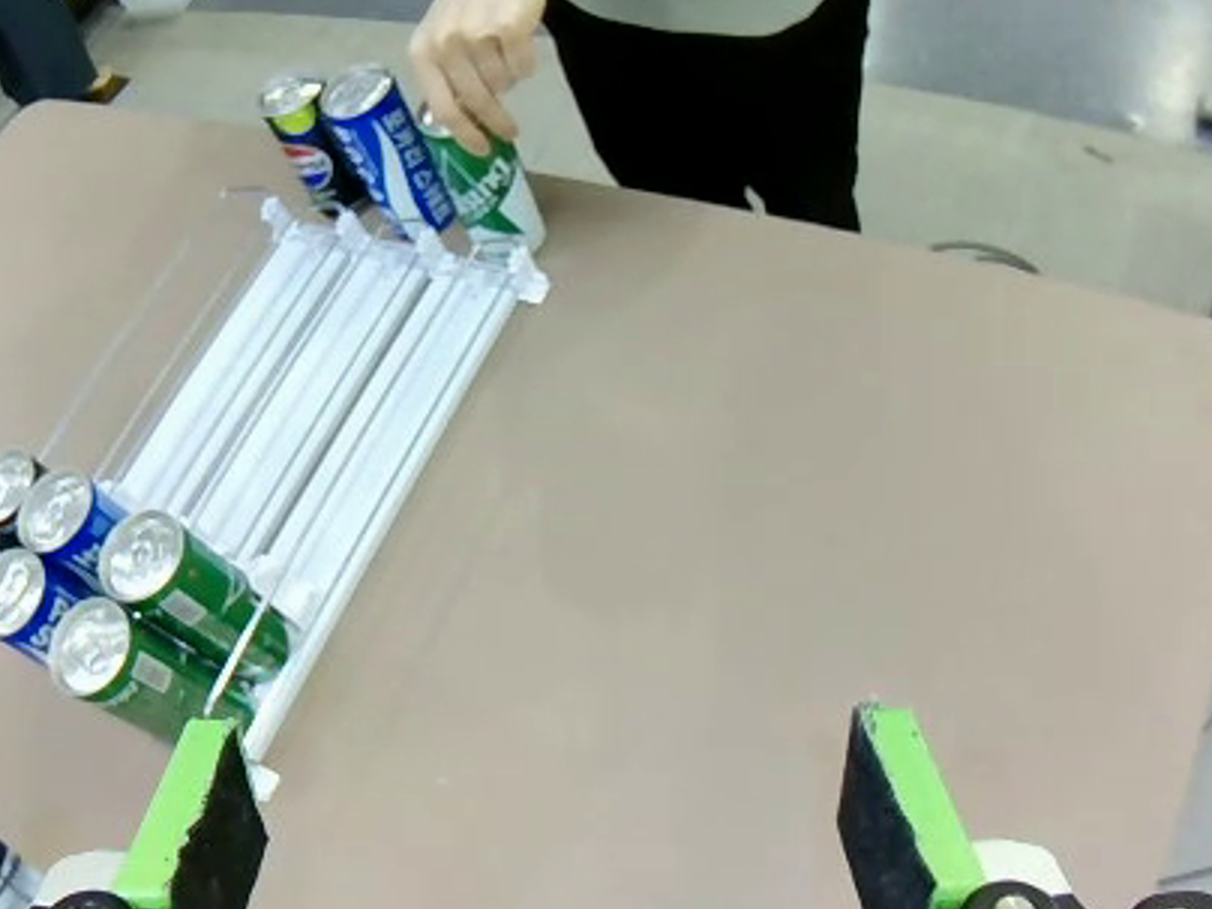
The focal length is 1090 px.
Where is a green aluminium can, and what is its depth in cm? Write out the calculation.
Location: (490, 187)
Edges: (451, 192), (517, 162)
Apparent size = √((517 − 451)² + (192 − 162)²) = 72 px
True size ≈ 4.7 cm
Distance = focal length × true size / apparent size = 1090 × 4.7 / 72 = 71.2 cm
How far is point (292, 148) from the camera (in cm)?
75.9
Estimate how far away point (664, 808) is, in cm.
53.1
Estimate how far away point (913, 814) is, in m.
0.112
